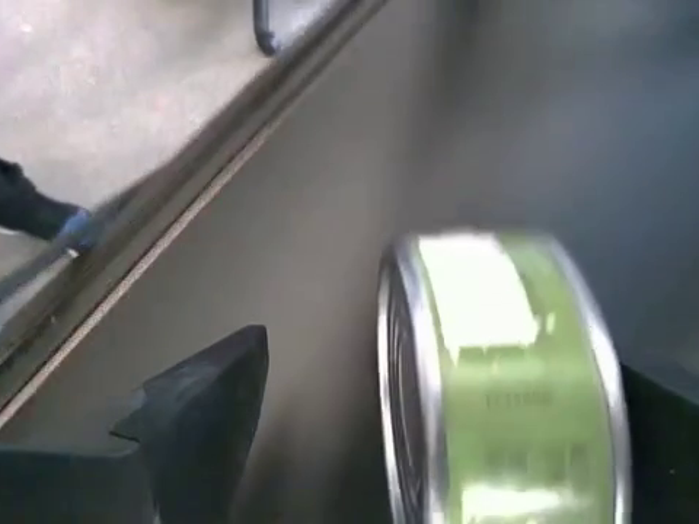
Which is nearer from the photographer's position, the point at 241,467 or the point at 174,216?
the point at 241,467

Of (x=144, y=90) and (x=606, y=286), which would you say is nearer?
(x=606, y=286)

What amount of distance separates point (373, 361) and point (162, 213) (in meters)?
0.101

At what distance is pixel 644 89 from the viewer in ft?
0.768

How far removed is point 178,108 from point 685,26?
1175 millimetres

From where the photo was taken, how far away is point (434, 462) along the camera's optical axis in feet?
0.236

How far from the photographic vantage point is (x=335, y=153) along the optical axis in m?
0.207

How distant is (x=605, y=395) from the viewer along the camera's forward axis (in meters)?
0.071

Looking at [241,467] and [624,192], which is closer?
[241,467]

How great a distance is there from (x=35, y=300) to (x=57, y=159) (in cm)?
116.0

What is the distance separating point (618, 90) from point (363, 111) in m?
0.133

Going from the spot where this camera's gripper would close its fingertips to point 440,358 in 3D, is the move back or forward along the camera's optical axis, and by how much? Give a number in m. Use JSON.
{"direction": "back", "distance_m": 0.035}

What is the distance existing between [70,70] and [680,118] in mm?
1440

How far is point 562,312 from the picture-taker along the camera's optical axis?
0.077 m

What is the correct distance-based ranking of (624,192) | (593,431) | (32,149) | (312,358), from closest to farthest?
(593,431), (312,358), (624,192), (32,149)

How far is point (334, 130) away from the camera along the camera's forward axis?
212 mm

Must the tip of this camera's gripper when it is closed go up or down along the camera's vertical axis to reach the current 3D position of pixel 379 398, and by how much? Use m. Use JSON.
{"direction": "down", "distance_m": 0.029}

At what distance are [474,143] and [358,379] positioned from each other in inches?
4.70

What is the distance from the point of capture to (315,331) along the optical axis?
172 millimetres

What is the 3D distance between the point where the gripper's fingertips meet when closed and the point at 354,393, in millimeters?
63

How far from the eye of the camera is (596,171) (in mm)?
210

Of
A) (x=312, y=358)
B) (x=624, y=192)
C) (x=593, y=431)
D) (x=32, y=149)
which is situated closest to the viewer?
(x=593, y=431)

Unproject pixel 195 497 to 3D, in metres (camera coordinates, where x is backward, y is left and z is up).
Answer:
(-0.073, 0.023, -0.036)

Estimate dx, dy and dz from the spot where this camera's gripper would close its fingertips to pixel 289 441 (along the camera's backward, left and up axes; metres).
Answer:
(-0.047, 0.035, -0.041)

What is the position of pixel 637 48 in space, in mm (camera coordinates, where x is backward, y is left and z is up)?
(-247, -157, 116)

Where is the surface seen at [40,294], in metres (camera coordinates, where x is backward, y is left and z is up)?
(-0.170, 0.109, -0.012)

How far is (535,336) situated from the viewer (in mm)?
74
